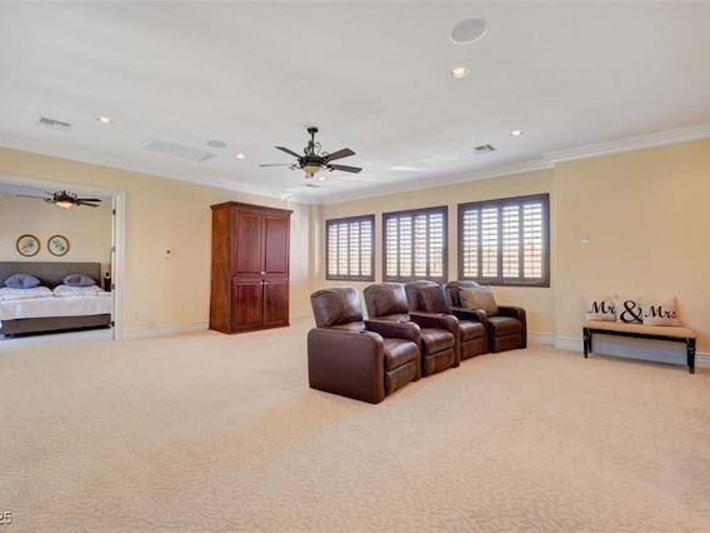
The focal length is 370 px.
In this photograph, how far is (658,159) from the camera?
4973 mm

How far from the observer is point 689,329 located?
466 cm

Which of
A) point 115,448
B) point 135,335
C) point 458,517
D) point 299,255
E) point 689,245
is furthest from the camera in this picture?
point 299,255

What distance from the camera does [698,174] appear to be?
4.73 metres

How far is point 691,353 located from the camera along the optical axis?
4.44 metres

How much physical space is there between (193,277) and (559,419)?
6125 mm

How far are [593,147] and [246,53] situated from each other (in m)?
4.84

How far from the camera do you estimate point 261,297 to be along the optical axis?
7000 mm

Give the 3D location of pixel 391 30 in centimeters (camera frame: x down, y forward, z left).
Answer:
(-171, 268, -26)

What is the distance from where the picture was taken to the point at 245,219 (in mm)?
6756

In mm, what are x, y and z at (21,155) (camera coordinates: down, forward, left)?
(-1531, 4907, 4619)

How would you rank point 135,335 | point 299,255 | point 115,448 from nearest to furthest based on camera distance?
point 115,448 → point 135,335 → point 299,255

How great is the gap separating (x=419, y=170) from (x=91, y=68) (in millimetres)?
4922

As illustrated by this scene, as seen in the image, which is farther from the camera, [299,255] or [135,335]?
[299,255]

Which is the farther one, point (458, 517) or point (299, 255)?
point (299, 255)

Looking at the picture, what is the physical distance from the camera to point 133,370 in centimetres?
425

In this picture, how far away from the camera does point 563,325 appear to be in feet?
18.7

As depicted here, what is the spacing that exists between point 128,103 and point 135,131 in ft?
3.07

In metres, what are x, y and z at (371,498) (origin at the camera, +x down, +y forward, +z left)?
(1.25, 1.99, -0.09)

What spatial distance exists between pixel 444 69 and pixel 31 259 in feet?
31.7

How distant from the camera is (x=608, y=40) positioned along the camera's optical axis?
2861 millimetres

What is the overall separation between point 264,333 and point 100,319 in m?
3.38
